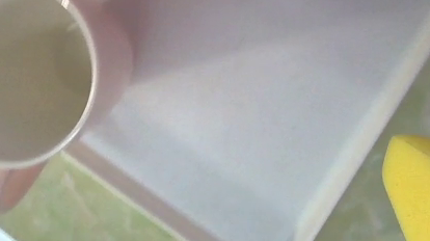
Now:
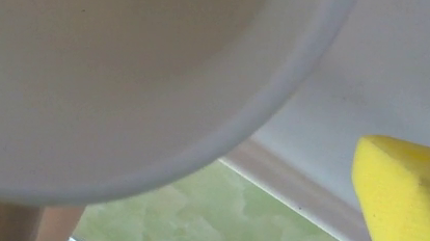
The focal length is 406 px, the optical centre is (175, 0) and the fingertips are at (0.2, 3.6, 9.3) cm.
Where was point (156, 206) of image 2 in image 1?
[79, 225]
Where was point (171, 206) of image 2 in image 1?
[89, 224]
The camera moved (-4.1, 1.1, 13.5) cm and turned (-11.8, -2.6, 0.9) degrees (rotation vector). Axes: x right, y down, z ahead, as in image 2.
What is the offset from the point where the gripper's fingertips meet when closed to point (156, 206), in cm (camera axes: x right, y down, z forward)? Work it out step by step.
Match in image 1: (79, 225)
Lens distortion: small
Corrected for the turn = (79, 225) rotated by (11.8, 2.6, -0.9) degrees = (108, 125)
Shift in y = 125 − 206 = -81 px
Pixels from centre = 125 − 0 = 125 px
Depth = (focal length × move down − pixels from centre × move ahead) / shift = (406 × 1.1 − 125 × 13.5) / (-81) = (446.6 − 1687.5) / (-81) = -1240.9 / (-81) = 15.3 cm
Right of the camera = (x − centre x) × depth / focal length = (156 − 175) × 15.3 / 406 = -0.7 cm
Down from the camera = (y − centre y) × depth / focal length = (206 − 0) × 15.3 / 406 = 7.8 cm
Offset = (right, down, depth) − fingertips = (-0.7, 7.8, 15.3) − (0.2, 3.6, 9.3) = (-0.9, 4.2, 6.0) cm
Would the fingertips close on that exact spot? no
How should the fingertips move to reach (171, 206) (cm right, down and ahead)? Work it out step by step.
Match in image 1: (89, 224)
Lens distortion: small
Corrected for the turn = (89, 224) rotated by (11.8, 2.6, -0.9) degrees = (117, 125)
Shift in y = 125 − 206 = -81 px
Pixels from centre = 125 − 0 = 125 px
Depth = (focal length × move down − pixels from centre × move ahead) / shift = (406 × 1.1 − 125 × 13.5) / (-81) = (446.6 − 1687.5) / (-81) = -1240.9 / (-81) = 15.3 cm
Right of the camera = (x − centre x) × depth / focal length = (171 − 175) × 15.3 / 406 = -0.2 cm
Down from the camera = (y − centre y) × depth / focal length = (206 − 0) × 15.3 / 406 = 7.8 cm
Offset = (right, down, depth) − fingertips = (-0.2, 7.8, 15.3) − (0.2, 3.6, 9.3) = (-0.4, 4.2, 6.0) cm
Would the fingertips close on that exact spot? no
